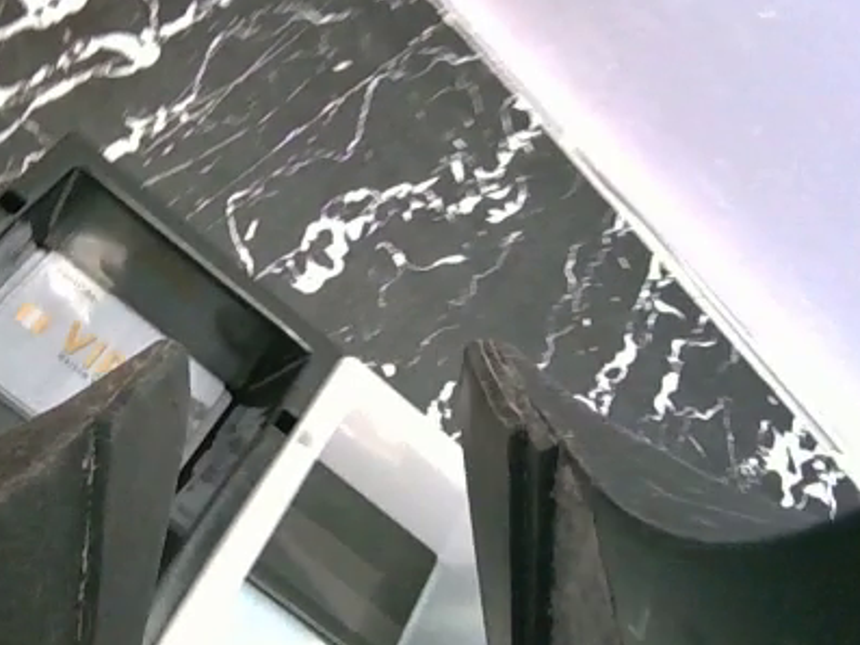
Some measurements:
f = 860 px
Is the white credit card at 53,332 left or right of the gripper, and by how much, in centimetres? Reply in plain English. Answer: The sideways correction needed to align the end effector with the white credit card at 53,332 is 11 cm to the left.
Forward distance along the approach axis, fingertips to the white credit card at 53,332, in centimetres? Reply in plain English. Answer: To be level with the white credit card at 53,332, the gripper must still advance 10 cm.
